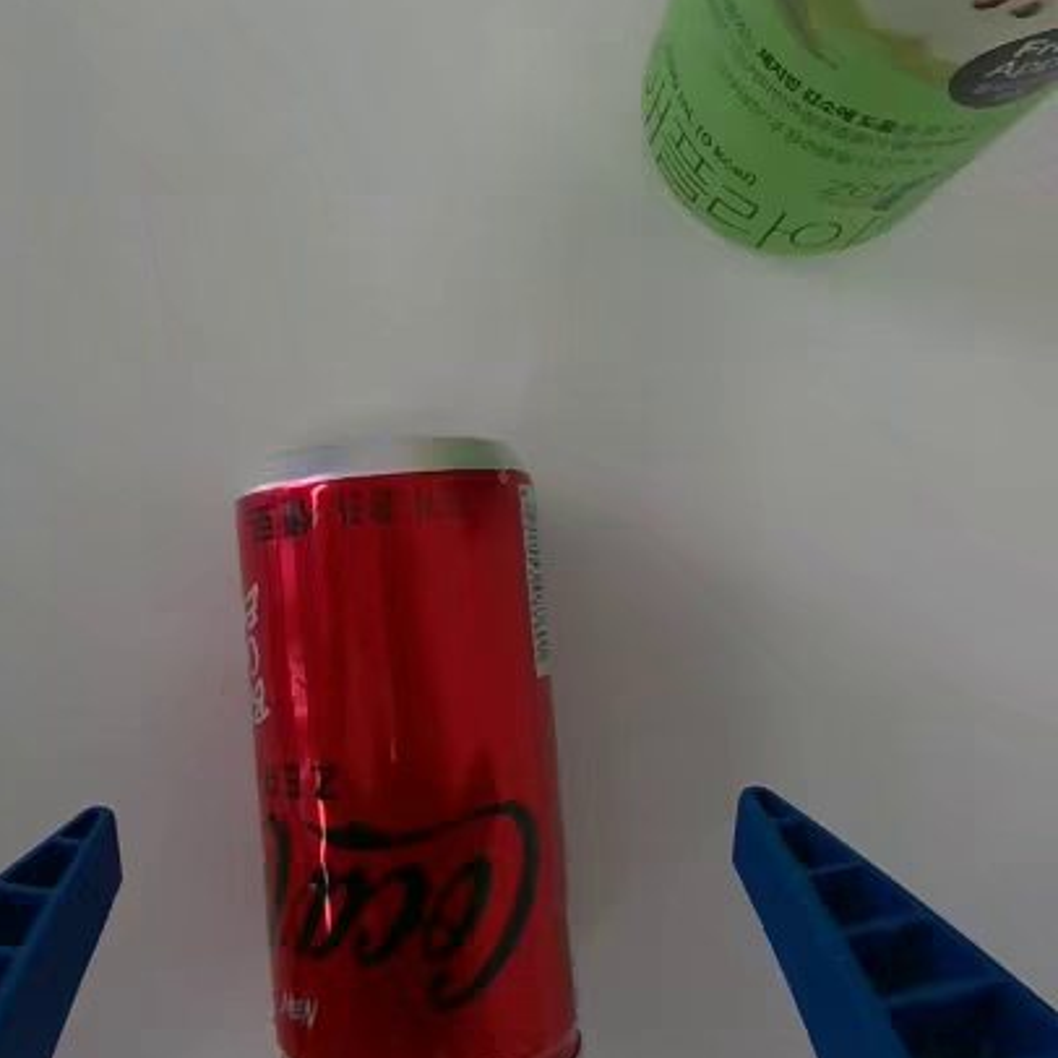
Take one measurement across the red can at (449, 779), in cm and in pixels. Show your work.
Actual span ~ 4.9 cm
Edges: (260, 794), (557, 772)
Apparent span = sqrt((557 - 260)**2 + (794 - 772)**2) = 298 px
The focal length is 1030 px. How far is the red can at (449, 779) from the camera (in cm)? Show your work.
Distance from the camera = focal length * actual span / apparent span = 1030 * 4.9 / 298 = 16.9 cm
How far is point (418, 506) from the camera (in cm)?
15.8
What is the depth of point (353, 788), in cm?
15.6
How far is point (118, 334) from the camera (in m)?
0.215
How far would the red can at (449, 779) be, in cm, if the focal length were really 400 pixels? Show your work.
Distance from the camera = focal length * actual span / apparent span = 400 * 4.9 / 298 = 6.6 cm
